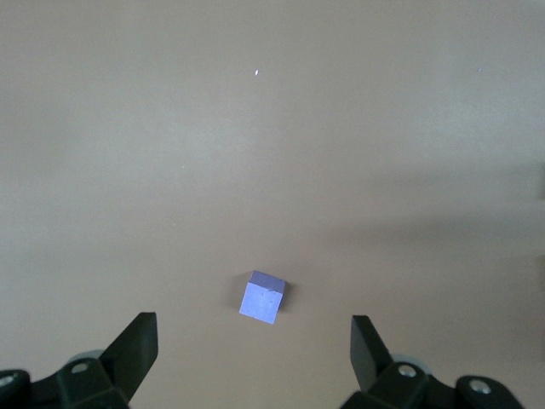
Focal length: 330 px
Prompt: Compute the depth of point (476, 278) in camera coordinates. Measure in inches. Just the number.
Response: 22.8

Prompt: What distance is point (486, 189) from the camera at in inches? Just the number.
Response: 21.9

Prompt: How far away does point (514, 388) sit from the point where this was shot in inches? Just the number.
Response: 23.8

Prompt: Quick one: depth of point (33, 237) in inches? Just the number.
Response: 25.0

Prompt: Give me the range from the camera to point (531, 171). Measure in inches. Just the number.
Response: 21.5

Prompt: Report the depth value at point (209, 242). Measure in inches. Just the number.
Response: 24.0

Prompt: Checking: how far is point (497, 157) from my camera right now in inches? Just the number.
Response: 21.6

Prompt: How much distance lies between point (497, 157) and point (476, 278), point to point in inches? Just the number.
Response: 8.4

